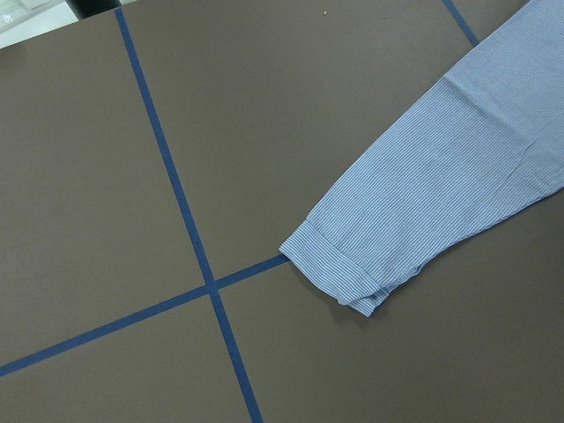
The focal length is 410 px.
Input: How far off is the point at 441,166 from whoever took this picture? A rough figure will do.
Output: The image puts the point at 441,166 at a depth of 457 mm.
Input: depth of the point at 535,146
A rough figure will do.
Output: The point at 535,146 appears at a camera distance of 459 mm.
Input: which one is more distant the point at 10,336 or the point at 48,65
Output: Between the point at 10,336 and the point at 48,65, the more distant from the lens is the point at 48,65.
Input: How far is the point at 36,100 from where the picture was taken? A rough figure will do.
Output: The point at 36,100 has a depth from the camera of 501 mm.
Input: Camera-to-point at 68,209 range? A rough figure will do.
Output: The estimated depth of the point at 68,209 from the camera is 456 mm.
